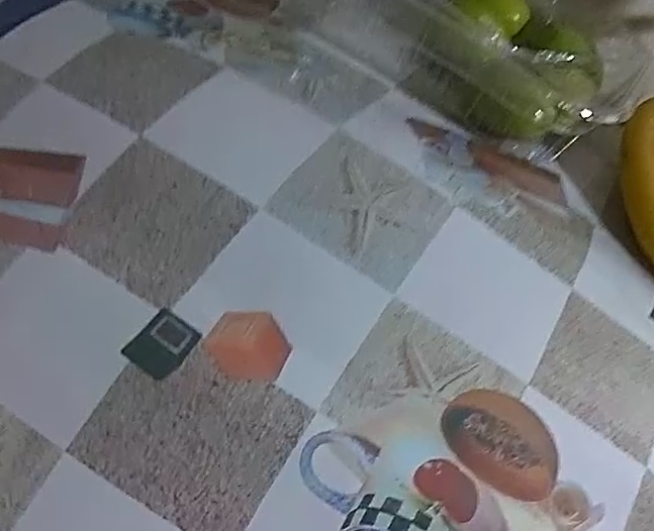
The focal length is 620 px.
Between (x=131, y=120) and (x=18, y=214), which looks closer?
(x=18, y=214)

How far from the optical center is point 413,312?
0.254 m

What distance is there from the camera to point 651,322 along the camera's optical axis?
11.28 inches

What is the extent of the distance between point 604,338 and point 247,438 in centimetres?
17.2

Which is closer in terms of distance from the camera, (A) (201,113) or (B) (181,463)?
(B) (181,463)

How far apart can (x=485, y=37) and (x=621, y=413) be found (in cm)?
19.9

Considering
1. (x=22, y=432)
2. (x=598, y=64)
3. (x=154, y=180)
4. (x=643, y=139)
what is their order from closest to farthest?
(x=22, y=432) < (x=154, y=180) < (x=643, y=139) < (x=598, y=64)

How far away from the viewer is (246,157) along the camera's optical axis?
0.278 meters

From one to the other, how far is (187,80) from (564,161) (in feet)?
0.700

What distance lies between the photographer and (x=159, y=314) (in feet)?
0.748

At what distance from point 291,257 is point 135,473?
0.105 metres

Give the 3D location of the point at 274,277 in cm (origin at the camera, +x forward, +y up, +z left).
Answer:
(24.8, -0.4, 2.1)

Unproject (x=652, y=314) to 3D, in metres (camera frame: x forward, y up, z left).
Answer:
(0.291, -0.018, -0.166)

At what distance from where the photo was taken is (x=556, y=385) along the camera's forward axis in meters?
0.250

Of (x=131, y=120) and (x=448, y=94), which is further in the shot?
(x=448, y=94)

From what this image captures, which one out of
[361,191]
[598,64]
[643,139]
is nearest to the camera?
[361,191]

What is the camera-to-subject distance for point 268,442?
20.9 cm

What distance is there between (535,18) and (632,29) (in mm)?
69

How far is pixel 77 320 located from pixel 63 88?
0.129m

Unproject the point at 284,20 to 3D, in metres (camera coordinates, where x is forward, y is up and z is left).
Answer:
(0.354, 0.149, 0.030)

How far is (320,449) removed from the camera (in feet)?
0.695

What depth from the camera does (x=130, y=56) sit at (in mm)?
299

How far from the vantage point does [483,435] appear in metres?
0.230
